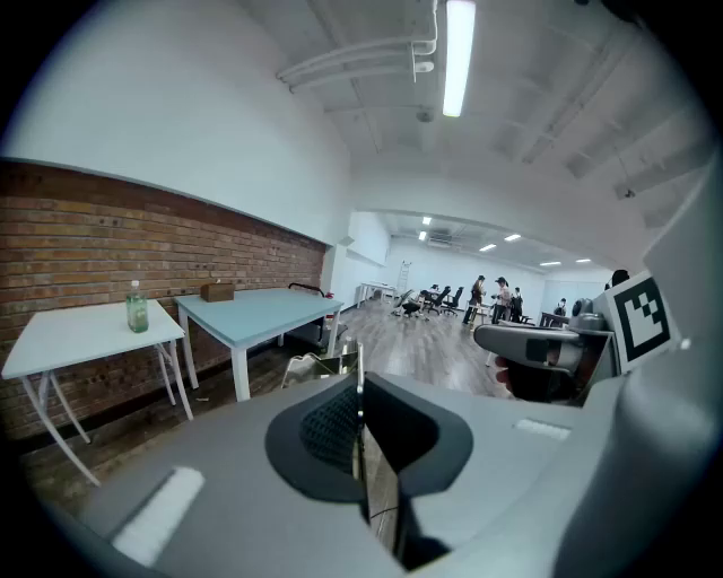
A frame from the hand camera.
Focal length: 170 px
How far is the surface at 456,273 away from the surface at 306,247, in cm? Straight line: 531.0 centimetres.
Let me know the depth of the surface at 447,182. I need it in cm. 217.6 centimetres.
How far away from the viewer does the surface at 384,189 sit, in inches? 97.7 inches.
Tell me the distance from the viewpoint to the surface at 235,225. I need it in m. 1.179 metres or so.
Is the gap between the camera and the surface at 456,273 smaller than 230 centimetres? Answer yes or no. No.
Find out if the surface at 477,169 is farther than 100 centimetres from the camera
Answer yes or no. Yes.
